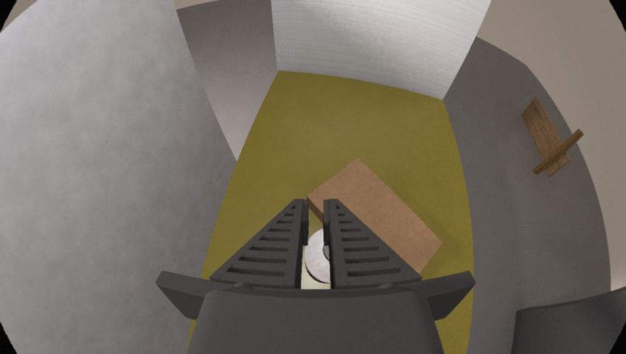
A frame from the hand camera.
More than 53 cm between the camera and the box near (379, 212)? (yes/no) No
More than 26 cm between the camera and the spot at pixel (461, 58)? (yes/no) Yes
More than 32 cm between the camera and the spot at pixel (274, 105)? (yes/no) Yes
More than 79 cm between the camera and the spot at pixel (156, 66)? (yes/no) No
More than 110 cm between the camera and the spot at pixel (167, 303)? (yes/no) No
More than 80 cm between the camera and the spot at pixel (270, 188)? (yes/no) No
